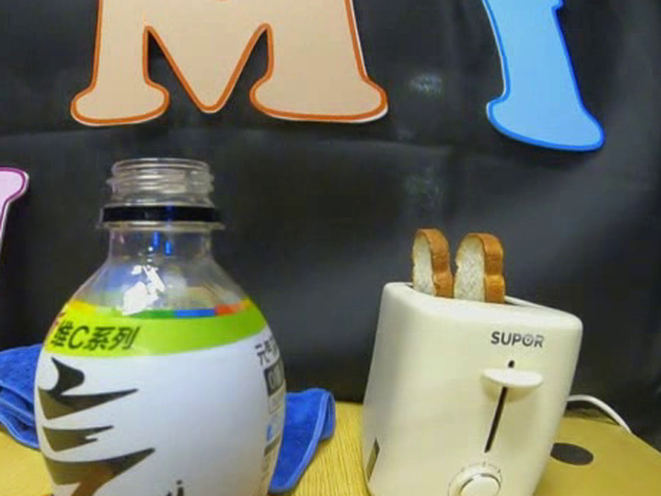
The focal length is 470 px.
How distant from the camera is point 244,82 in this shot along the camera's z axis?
1.646 feet

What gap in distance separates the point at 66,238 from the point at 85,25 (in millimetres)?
335

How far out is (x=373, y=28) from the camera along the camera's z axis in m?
0.514

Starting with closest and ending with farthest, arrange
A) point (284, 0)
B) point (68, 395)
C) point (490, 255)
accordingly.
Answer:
point (68, 395)
point (490, 255)
point (284, 0)

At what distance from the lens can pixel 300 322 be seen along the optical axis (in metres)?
0.531

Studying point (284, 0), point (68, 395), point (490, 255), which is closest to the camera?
point (68, 395)

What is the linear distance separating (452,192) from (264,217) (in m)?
0.228

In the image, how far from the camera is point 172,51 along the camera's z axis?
0.480 meters

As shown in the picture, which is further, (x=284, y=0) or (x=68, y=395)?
(x=284, y=0)

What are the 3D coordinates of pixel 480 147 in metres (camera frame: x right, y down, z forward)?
(0.192, -0.140, 0.538)

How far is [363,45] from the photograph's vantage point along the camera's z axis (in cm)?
51.4

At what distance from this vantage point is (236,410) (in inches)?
3.66

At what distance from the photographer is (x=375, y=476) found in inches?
11.28

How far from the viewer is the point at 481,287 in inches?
13.66

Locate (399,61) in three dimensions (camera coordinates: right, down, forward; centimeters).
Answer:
(10.2, -25.5, 52.1)

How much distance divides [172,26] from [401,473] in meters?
0.560

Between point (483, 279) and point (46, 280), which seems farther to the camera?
point (46, 280)

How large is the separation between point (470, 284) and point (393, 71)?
0.309 m

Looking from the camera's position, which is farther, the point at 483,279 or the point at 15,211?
the point at 15,211

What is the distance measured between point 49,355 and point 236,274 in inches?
17.59

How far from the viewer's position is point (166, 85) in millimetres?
488

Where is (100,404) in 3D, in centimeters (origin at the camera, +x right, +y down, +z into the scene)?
(-4.5, 3.6, 7.8)

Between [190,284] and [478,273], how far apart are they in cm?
30.3
